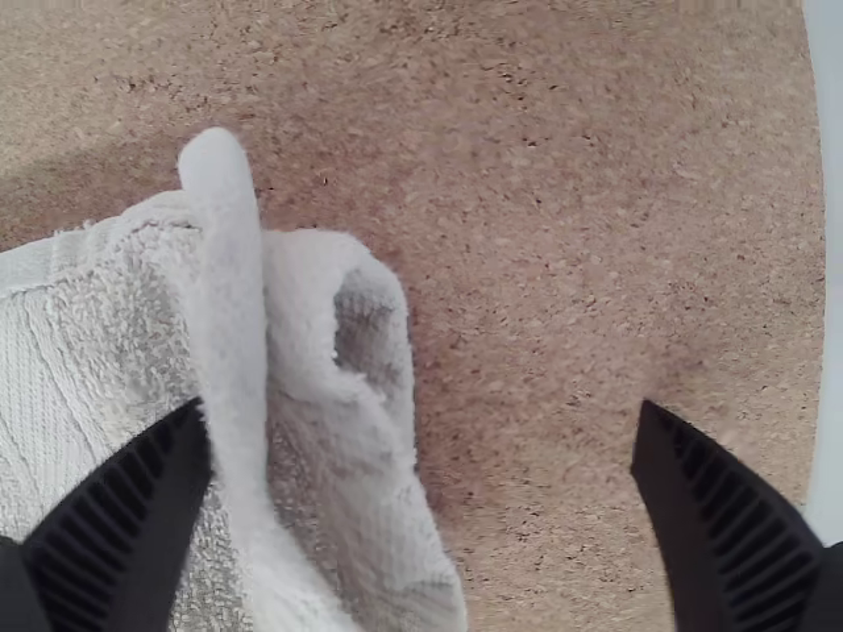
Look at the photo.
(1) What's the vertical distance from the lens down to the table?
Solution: 12.3cm
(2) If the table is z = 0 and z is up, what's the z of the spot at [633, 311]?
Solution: 0.0cm
